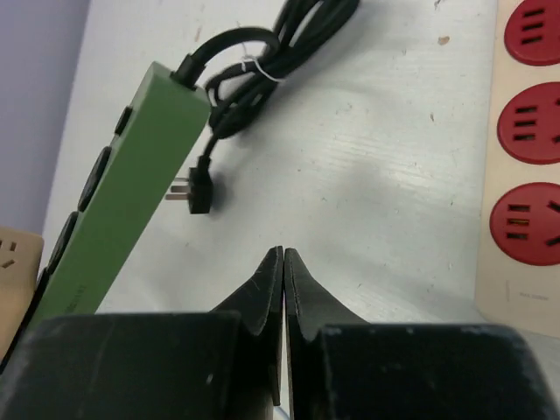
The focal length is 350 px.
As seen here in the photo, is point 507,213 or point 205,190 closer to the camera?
point 507,213

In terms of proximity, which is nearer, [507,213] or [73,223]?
[507,213]

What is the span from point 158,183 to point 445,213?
0.519 feet

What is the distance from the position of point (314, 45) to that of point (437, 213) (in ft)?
0.46

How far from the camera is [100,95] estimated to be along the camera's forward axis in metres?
0.49

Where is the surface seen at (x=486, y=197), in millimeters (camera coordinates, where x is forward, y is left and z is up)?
(163, -95, 9)

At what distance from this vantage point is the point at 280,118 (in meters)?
0.28

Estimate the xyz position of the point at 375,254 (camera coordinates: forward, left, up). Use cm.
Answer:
(22.3, -5.7, -2.5)

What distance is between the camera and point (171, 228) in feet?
1.18

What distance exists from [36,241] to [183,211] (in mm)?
159

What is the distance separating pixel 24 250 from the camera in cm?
19.0

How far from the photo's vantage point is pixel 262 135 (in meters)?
0.29

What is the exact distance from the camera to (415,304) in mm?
205

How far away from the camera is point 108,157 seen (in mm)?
161

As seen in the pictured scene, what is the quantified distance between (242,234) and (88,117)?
369mm

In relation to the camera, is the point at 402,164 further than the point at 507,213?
Yes

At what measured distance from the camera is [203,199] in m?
0.30
